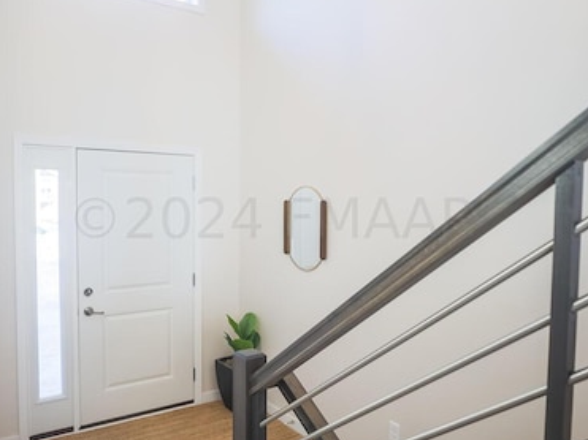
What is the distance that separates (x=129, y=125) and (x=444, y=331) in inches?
103

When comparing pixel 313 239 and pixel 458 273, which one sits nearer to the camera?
pixel 458 273

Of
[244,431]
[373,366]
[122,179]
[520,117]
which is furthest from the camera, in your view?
[122,179]

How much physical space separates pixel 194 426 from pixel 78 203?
1.83 m

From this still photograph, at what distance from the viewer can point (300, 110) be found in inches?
138

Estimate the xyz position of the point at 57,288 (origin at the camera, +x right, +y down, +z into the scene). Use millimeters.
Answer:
(-1667, 485, 3387)

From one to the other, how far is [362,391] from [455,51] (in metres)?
2.03

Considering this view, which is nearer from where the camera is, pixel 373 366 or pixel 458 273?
pixel 458 273

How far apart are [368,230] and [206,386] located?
81.8 inches

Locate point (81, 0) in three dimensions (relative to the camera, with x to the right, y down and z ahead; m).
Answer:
(-1.50, -1.55, 3.39)

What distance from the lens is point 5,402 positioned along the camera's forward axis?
3199mm

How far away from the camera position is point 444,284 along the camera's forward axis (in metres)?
2.54

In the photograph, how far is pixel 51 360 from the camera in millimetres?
3392

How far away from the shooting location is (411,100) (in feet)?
8.91

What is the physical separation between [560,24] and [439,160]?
0.79 meters

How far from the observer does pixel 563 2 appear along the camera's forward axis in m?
2.08

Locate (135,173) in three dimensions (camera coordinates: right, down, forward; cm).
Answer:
(-120, -35, 364)

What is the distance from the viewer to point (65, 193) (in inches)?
133

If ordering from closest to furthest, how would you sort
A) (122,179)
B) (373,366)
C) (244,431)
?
1. (244,431)
2. (373,366)
3. (122,179)

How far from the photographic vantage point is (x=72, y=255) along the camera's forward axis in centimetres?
341

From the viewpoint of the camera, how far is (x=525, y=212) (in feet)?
7.28

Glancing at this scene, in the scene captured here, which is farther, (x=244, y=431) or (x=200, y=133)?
(x=200, y=133)

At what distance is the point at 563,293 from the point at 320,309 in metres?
2.71
